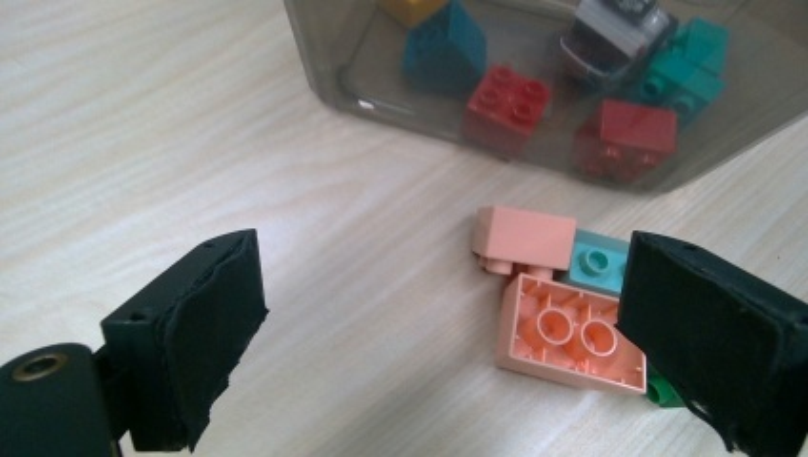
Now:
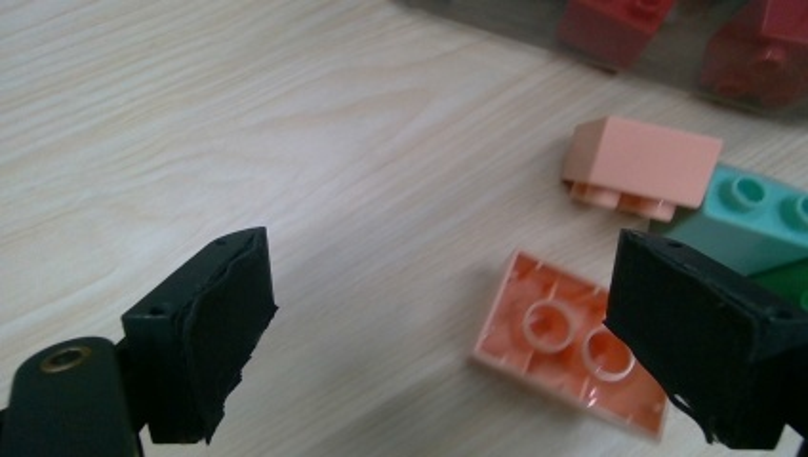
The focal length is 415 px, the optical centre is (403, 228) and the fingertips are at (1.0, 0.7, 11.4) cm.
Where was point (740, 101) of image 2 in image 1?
[602, 179]
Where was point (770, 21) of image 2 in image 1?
[606, 130]
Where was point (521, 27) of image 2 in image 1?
[431, 124]
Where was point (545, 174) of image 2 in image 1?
[458, 247]
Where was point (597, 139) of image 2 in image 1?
[489, 224]
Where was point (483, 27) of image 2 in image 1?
[400, 126]
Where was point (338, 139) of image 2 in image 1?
[285, 230]
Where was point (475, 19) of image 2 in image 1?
[394, 119]
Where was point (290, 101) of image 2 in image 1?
[243, 198]
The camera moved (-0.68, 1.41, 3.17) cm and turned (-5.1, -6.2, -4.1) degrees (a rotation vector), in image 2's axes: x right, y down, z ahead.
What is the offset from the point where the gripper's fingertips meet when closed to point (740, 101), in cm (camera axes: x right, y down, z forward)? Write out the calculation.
Match in image 1: (602, 179)
Lens distortion: small
Without the rotation = (602, 179) rotated by (5.1, 6.2, 4.1) degrees = (668, 154)
Disparity in x = 668 - 740 = -72 px
Pixels from centre = 668 - 403 = 265 px
Depth = (focal length * move right - pixels from centre * move ahead) / disparity = (415 * (-0.68) - 265 * 3.17) / (-72) = (-282.2 - 840.05) / (-72) = -1122.25 / (-72) = 15.6 cm
Right of the camera = (x - centre x) * depth / focal length = (740 - 403) * 15.6 / 415 = 12.7 cm
Down from the camera = (y - centre y) * depth / focal length = (101 - 228) * 15.6 / 415 = -4.8 cm
Offset = (right, down, depth) - fingertips = (12.7, -4.8, 15.6) - (1.0, 0.7, 11.4) = (11.7, -5.5, 4.2) cm
Would the fingertips close on that exact spot? no
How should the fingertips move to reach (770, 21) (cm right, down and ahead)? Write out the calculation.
Match in image 1: (606, 130)
Lens distortion: small
Without the rotation = (606, 130) rotated by (5.1, 6.2, 4.1) degrees = (680, 100)
Disparity in x = 680 - 770 = -90 px
Pixels from centre = 680 - 403 = 277 px
Depth = (focal length * move right - pixels from centre * move ahead) / disparity = (415 * (-0.68) - 277 * 3.17) / (-90) = (-282.2 - 878.09) / (-90) = -1160.29 / (-90) = 12.9 cm
Right of the camera = (x - centre x) * depth / focal length = (770 - 403) * 12.9 / 415 = 11.4 cm
Down from the camera = (y - centre y) * depth / focal length = (21 - 228) * 12.9 / 415 = -6.4 cm
Offset = (right, down, depth) - fingertips = (11.4, -6.4, 12.9) - (1.0, 0.7, 11.4) = (10.4, -7.1, 1.5) cm
Would the fingertips close on that exact spot? no
